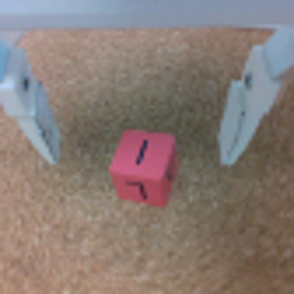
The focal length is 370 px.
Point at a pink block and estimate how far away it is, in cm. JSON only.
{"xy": [141, 166], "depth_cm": 22.6}
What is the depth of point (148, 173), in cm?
22.2
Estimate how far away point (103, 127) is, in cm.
29.8
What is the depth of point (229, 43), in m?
0.340
